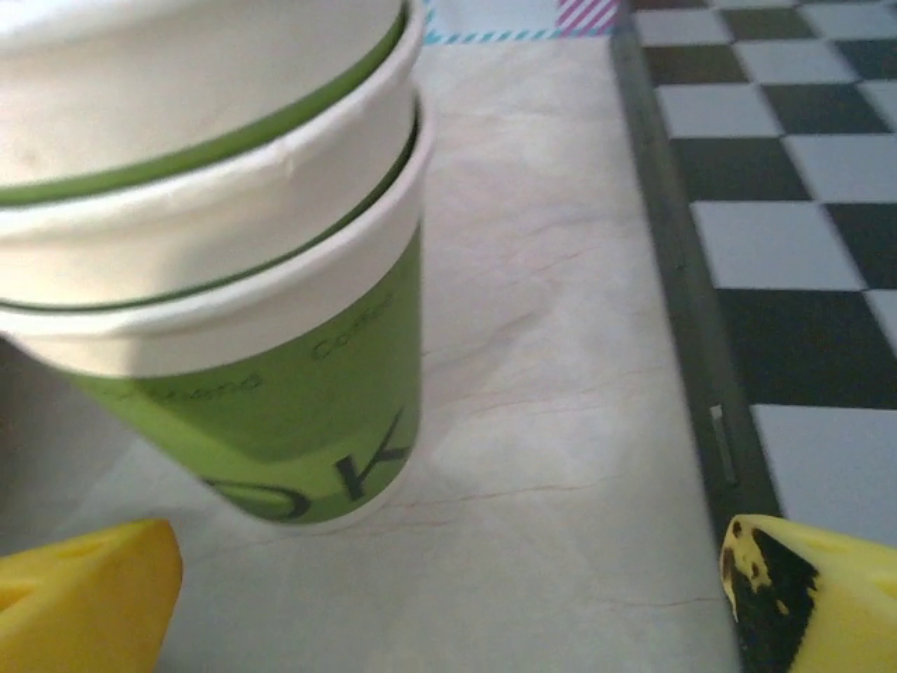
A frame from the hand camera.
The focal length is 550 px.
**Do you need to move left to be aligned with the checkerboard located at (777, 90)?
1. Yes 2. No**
2

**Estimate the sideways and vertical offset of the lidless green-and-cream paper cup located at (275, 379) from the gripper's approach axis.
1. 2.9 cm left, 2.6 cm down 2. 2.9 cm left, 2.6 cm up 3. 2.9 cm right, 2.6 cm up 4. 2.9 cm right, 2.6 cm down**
2

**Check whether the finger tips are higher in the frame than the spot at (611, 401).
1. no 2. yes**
1

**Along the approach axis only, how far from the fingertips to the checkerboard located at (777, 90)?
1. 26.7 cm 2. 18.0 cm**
2

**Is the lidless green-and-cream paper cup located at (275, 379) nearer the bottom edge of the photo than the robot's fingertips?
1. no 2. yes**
1

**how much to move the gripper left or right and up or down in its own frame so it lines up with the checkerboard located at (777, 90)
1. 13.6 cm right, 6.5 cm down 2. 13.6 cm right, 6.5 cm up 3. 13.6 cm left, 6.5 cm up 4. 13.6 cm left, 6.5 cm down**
2

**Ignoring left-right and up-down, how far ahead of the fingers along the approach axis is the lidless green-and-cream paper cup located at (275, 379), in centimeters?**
1.1 cm

